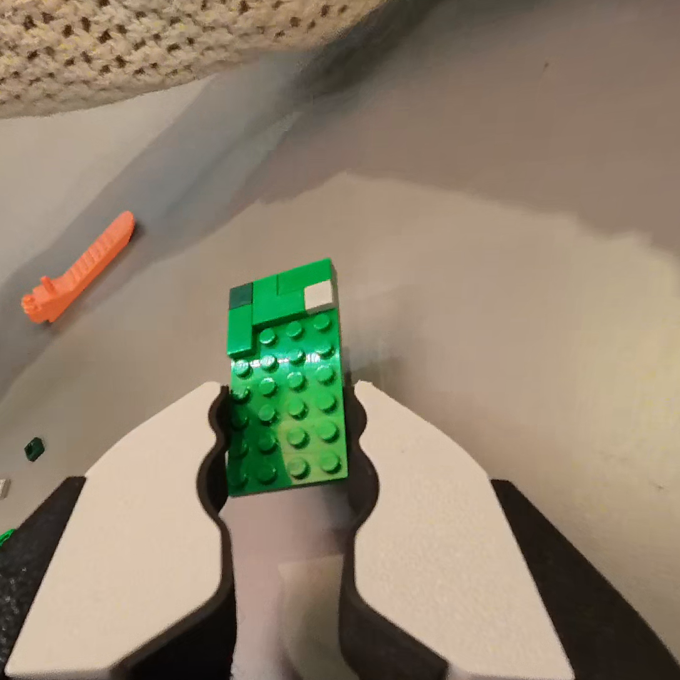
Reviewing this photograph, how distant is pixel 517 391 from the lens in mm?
141

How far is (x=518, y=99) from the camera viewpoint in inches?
7.66

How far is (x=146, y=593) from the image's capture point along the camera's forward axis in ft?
0.209

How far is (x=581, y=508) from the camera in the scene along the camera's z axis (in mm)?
120

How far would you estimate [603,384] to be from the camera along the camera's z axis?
134mm

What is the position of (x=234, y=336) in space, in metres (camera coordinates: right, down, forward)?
(-0.031, 0.001, 0.142)

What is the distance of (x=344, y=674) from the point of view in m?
0.117

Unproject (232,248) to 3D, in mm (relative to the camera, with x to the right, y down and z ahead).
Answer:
(-47, -35, 218)

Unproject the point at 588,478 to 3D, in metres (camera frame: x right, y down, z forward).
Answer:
(0.058, 0.035, 0.123)

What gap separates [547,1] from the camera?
0.213 metres

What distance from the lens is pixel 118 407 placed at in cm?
19.8

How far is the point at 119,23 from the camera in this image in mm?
182
